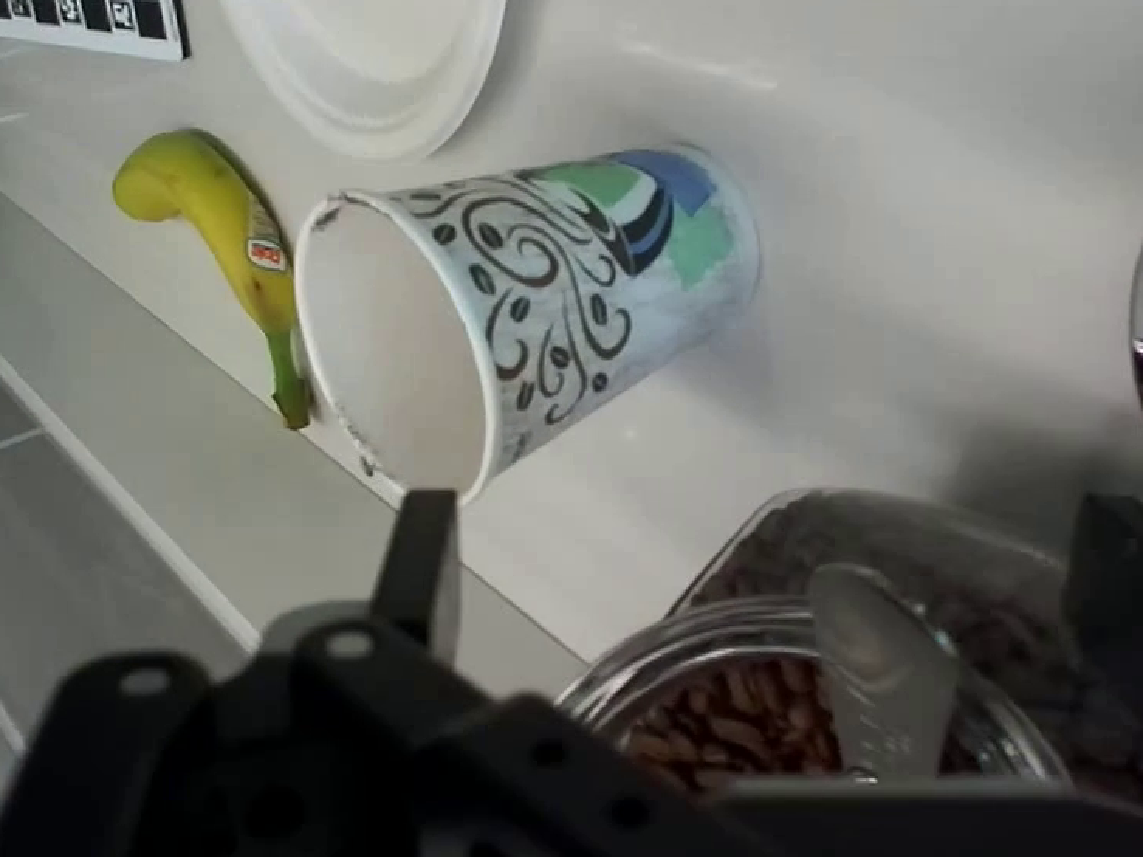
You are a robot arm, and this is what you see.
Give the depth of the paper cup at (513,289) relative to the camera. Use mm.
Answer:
I'd estimate 266 mm.
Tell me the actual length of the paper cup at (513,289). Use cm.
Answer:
I'd guess 12.7 cm.
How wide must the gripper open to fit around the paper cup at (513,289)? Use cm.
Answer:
My estimate is 7.0 cm.
